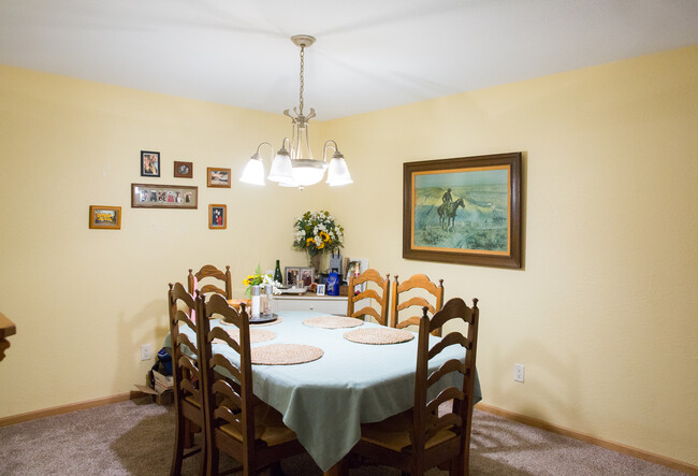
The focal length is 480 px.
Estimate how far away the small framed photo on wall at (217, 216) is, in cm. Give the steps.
Edge pixels: (217, 204), (217, 229)
Real size ≈ 21.7 cm
Size in pixels = 229 − 204 = 25 px
Distance from the camera = focal length × real size ÷ size in pixels = 480 × 21.7 ÷ 25 = 416.6 cm
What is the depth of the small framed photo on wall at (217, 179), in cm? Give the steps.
Edge pixels: (206, 177), (231, 177)
Real size ≈ 21.0 cm
Size in pixels = 231 − 206 = 25 px
Distance from the camera = focal length × real size ÷ size in pixels = 480 × 21.0 ÷ 25 = 403.2 cm
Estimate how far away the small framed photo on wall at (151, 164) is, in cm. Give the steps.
Edge pixels: (150, 151), (150, 177)
Real size ≈ 20.3 cm
Size in pixels = 177 − 151 = 26 px
Distance from the camera = focal length × real size ÷ size in pixels = 480 × 20.3 ÷ 26 = 374.8 cm
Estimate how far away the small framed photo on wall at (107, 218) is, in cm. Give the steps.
Edge pixels: (89, 217), (121, 217)
Real size ≈ 23.8 cm
Size in pixels = 121 − 89 = 32 px
Distance from the camera = focal length × real size ÷ size in pixels = 480 × 23.8 ÷ 32 = 357.0 cm
